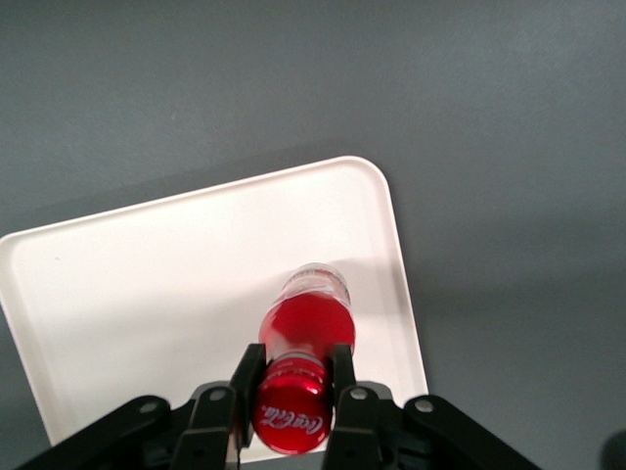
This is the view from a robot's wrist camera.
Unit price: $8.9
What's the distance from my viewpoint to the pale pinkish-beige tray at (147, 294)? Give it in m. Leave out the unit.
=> 0.356
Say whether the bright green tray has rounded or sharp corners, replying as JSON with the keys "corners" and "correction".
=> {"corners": "rounded", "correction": "The tray is a pale pinkish-white, not bright green."}
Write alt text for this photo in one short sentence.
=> A black gripper holds a red Coca-Cola bottle over a pale tray on a grey surface.
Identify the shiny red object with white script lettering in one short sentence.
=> It is a Coca-Cola bottle.
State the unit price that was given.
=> $8.9
